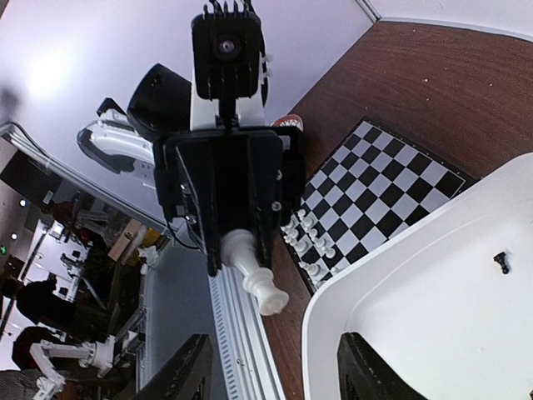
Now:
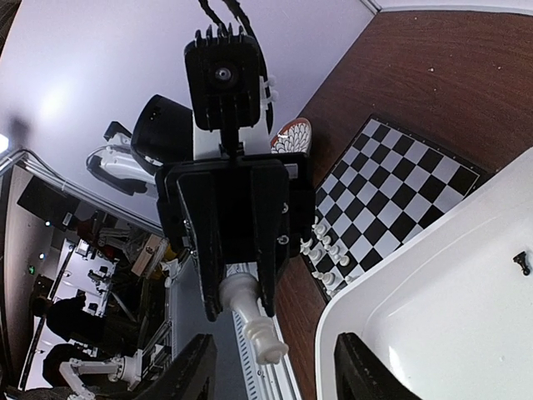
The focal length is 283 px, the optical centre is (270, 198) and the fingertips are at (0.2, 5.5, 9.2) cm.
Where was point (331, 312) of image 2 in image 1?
[318, 300]
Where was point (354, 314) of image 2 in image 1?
[340, 303]
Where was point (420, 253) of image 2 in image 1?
[407, 248]
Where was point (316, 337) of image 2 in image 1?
[303, 326]
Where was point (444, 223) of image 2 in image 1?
[431, 221]
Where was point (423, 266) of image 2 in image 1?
[408, 260]
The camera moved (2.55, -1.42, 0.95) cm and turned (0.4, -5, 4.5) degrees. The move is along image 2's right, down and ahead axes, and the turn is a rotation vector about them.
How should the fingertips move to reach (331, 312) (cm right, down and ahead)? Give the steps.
Same point in image 1: (318, 300)
Lens distortion: small
Without the rotation = (318, 300) rotated by (-0.4, 5, -4.5) degrees = (352, 299)
Shift in x = 352 - 331 = 21 px
Pixels from centre = 352 - 270 = 82 px
Depth = (focal length * move right - pixels from centre * move ahead) / shift = (283 * 2.55 - 82 * 0.95) / 21 = (721.65 - 77.9) / 21 = 643.75 / 21 = 30.7 cm
Right of the camera: about 7.0 cm
Down from the camera: about 13.4 cm
Offset = (right, down, depth) - fingertips = (7.0, 13.4, 30.7) - (0.2, 5.5, 9.2) = (6.8, 7.9, 21.5) cm
Between the fingers? no
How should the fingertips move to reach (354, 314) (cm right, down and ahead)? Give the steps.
Same point in image 1: (340, 303)
Lens distortion: too large to triangulate
Depth by eye: about 31.2 cm
Right of the camera: about 10.1 cm
Down from the camera: about 14.1 cm
Offset = (right, down, depth) - fingertips = (10.1, 14.1, 31.2) - (0.2, 5.5, 9.2) = (9.9, 8.6, 22.0) cm
Between the fingers? no
